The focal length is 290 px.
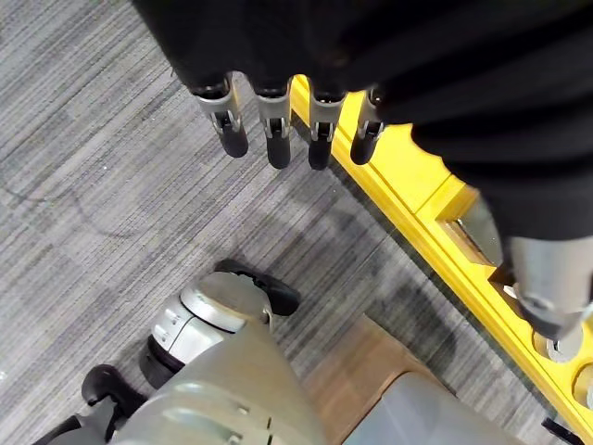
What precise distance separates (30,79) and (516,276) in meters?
0.764

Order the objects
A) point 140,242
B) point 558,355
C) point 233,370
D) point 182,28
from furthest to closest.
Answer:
point 140,242 > point 558,355 > point 233,370 > point 182,28

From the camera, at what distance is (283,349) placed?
0.617 m

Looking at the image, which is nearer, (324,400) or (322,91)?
(322,91)

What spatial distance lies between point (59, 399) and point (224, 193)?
0.514m

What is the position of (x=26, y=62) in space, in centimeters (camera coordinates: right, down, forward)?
(-49.8, -31.8, 51.3)

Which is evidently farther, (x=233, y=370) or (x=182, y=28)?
(x=233, y=370)

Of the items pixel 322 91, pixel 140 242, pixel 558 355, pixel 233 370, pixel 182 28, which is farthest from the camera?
pixel 140 242

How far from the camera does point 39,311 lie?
0.544 metres

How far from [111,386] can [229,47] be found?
2.089 feet

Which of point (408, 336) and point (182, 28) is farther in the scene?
point (408, 336)

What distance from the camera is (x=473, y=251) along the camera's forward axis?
40.1cm

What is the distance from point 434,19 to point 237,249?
0.568 m

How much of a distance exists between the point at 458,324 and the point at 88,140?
2.796 feet

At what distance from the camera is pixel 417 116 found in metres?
0.065

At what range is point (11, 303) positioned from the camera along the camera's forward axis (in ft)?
1.754

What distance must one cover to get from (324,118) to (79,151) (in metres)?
0.586

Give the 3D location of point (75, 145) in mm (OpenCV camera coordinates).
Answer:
(-420, -173, 536)

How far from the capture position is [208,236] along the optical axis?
0.580 meters

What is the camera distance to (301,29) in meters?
0.058

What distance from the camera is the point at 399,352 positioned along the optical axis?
1.616 ft

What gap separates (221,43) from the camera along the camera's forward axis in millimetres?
71

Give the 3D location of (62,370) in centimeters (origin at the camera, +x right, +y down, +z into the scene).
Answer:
(-46.4, 25.5, 55.8)
